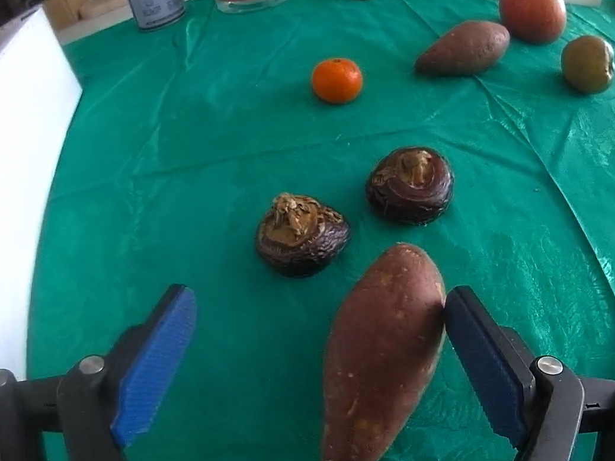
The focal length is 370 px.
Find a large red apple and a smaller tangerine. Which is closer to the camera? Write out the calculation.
Large red apple: pixel (531, 6), depth ≈ 25.0 cm
Smaller tangerine: pixel (337, 78), depth ≈ 22.1 cm
Compare the depths: 22.1 < 25.0
Answer: smaller tangerine
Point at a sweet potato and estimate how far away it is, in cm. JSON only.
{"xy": [386, 335], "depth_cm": 10.1}
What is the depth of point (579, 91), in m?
0.229
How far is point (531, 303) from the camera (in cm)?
14.1
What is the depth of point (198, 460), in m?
0.112
